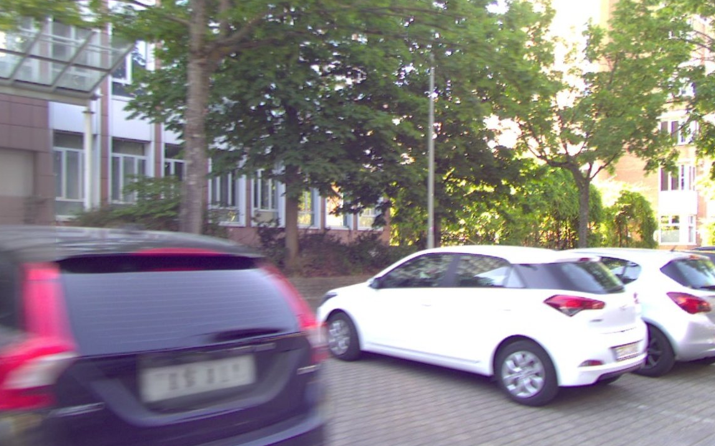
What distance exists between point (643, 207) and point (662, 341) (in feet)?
120

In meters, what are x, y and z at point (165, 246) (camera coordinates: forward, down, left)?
(2.66, 0.10, 0.84)

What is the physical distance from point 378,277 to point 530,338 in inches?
77.7

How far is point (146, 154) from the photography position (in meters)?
21.4

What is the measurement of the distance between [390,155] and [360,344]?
25.6 ft

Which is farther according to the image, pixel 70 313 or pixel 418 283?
pixel 418 283

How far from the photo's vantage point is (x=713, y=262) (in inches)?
317

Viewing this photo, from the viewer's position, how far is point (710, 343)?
728 centimetres

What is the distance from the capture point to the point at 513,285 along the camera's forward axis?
627cm

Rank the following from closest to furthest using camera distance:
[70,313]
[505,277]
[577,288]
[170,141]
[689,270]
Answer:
[70,313] → [577,288] → [505,277] → [689,270] → [170,141]

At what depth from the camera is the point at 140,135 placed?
68.7ft

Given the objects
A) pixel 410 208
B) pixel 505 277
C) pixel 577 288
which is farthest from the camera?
pixel 410 208

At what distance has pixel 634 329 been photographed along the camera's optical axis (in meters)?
6.19

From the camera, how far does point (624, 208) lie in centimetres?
4282

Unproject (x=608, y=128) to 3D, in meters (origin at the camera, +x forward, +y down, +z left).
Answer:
(15.01, -2.13, -5.88)

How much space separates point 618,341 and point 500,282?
122cm

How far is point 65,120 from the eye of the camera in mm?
19270

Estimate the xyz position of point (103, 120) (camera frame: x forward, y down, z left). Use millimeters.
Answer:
(20147, -3261, 8417)

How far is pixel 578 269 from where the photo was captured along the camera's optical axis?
6.10 meters

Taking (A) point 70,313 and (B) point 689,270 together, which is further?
(B) point 689,270

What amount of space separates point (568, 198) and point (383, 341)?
26.9 m

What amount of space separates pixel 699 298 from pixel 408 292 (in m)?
3.40

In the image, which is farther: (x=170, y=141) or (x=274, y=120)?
(x=170, y=141)
